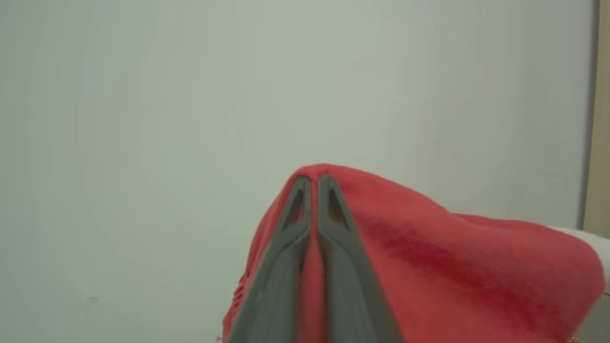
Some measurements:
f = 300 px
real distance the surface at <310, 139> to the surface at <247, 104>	0.121 metres
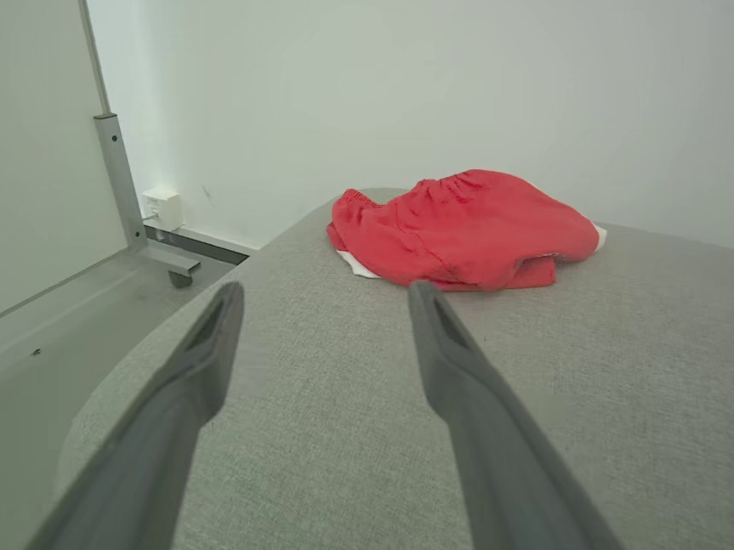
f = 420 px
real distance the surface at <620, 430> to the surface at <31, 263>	0.979 metres
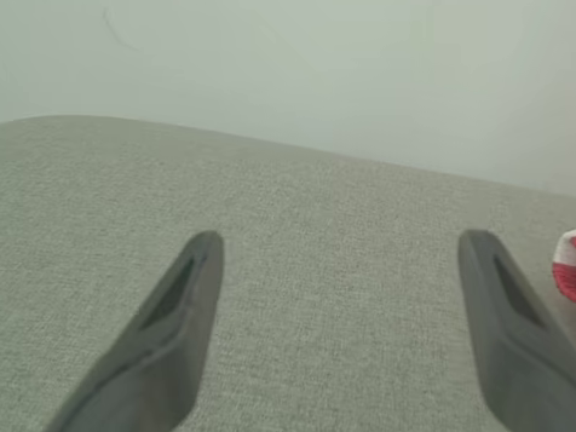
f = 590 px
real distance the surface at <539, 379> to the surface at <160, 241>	0.257 metres
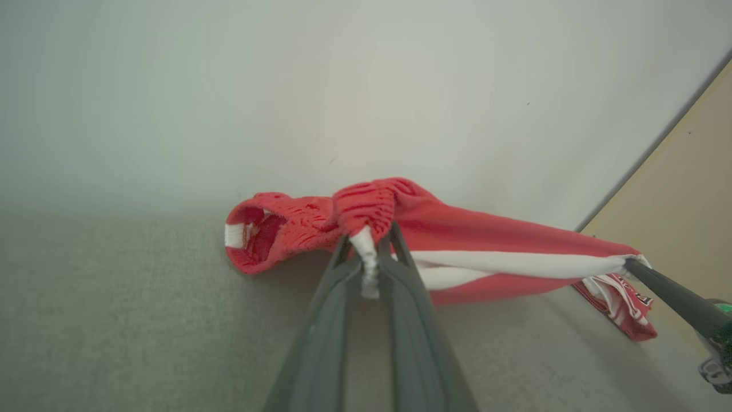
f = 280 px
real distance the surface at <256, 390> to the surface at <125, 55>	0.336 metres
